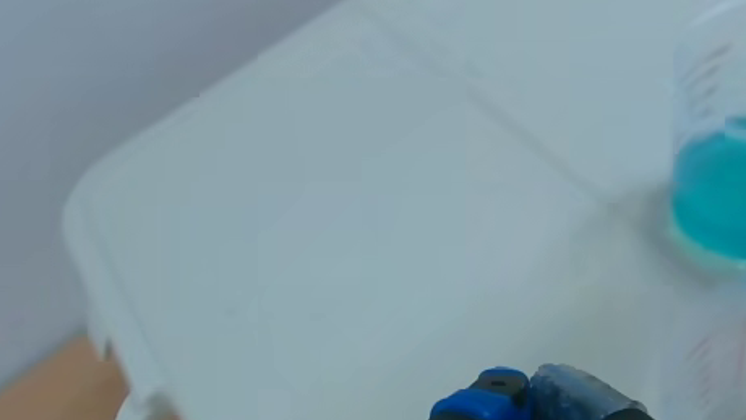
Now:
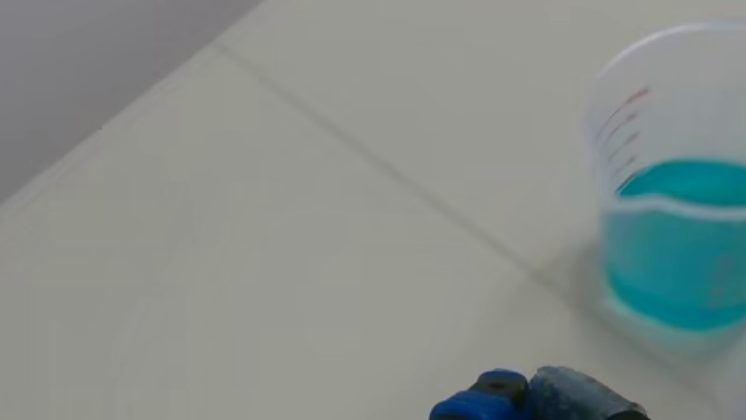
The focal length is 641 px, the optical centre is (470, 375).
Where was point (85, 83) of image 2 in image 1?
[229, 31]
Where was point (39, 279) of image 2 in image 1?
[189, 181]
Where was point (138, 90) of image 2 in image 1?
[271, 41]
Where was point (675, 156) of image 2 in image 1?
[745, 111]
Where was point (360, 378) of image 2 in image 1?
[454, 276]
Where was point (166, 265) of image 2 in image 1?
[296, 176]
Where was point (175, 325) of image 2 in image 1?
[301, 224]
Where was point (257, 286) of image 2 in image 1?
[372, 198]
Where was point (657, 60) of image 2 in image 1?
[738, 22]
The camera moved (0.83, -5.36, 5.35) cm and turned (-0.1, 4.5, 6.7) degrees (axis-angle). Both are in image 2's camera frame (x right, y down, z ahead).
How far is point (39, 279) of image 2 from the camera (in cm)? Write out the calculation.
Same point in image 1: (189, 181)
Lens distortion: small
Corrected for the turn = (189, 181) rotated by (0.1, -4.5, -6.7) degrees = (105, 210)
Parallax in y = 210 - 279 = -69 px
Pixels from centre = 210 - 375 = -165 px
Depth = (focal length × move down - pixels from centre × move ahead) / parallax = (641 × (-5.36) - (-165) × 5.35) / (-69) = (-3435.76 - (-882.75)) / (-69) = -2553.01 / (-69) = 37.0 cm
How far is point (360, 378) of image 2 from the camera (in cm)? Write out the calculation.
Same point in image 1: (454, 276)
Lens distortion: small
Corrected for the turn = (454, 276) rotated by (0.1, -4.5, -6.7) degrees = (392, 280)
Parallax in y = 280 - 378 = -98 px
Pixels from centre = 280 - 375 = -95 px
Depth = (focal length × move down - pixels from centre × move ahead) / parallax = (641 × (-5.36) - (-95) × 5.35) / (-98) = (-3435.76 - (-508.25)) / (-98) = -2927.51 / (-98) = 29.9 cm
